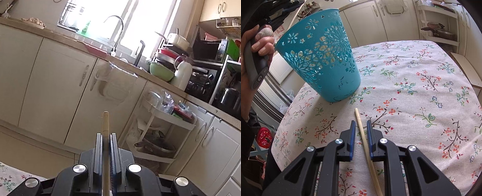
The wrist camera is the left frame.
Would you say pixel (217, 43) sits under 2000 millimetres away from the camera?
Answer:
yes
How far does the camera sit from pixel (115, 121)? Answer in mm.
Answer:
Pixel (115, 121) sits about 1068 millimetres away.
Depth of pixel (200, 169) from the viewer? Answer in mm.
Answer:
Depth: 779 millimetres.
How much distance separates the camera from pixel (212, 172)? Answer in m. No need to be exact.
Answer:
About 0.69 metres from the camera.
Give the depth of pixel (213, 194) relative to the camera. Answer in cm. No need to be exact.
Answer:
Roughly 61 centimetres.
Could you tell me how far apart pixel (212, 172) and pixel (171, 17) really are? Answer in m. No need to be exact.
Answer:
Approximately 1.60 metres.
